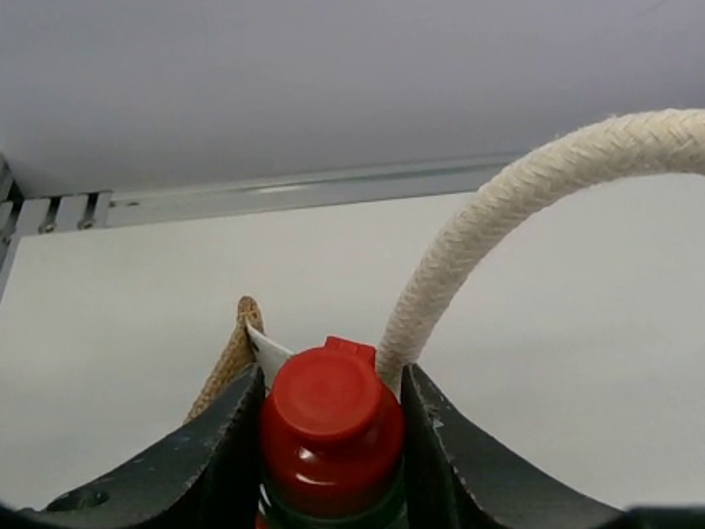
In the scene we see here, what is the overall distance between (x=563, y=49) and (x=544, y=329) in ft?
0.81

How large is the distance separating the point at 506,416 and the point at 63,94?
402 millimetres

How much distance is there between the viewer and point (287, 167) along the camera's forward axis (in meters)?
0.56

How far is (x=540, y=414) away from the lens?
1.116 ft

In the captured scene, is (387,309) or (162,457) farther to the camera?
(387,309)

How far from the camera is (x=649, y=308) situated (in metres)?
0.39

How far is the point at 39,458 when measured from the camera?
12.88 inches

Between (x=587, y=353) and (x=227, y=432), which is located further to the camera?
(x=587, y=353)

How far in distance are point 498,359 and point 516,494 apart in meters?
0.30

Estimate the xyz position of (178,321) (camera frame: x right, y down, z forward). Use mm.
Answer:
(-108, 35, 391)

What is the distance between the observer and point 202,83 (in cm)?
49.6

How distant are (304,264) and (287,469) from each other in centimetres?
30.8

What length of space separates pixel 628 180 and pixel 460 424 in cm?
42.4

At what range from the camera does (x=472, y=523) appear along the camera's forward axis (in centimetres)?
6.8

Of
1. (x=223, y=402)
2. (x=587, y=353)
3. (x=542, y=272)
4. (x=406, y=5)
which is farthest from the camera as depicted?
(x=406, y=5)

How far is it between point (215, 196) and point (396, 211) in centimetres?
15.1

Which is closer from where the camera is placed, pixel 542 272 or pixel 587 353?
pixel 587 353

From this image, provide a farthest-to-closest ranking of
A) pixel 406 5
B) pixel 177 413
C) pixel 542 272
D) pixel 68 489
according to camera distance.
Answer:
pixel 406 5, pixel 542 272, pixel 177 413, pixel 68 489

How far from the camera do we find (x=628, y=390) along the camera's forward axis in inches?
13.78

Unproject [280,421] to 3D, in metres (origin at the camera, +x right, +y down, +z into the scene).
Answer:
(-0.013, 0.029, 0.115)

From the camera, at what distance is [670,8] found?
1.611ft

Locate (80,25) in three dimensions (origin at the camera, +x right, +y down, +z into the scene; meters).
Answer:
(-0.194, -0.170, 0.455)

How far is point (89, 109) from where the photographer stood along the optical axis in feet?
1.65
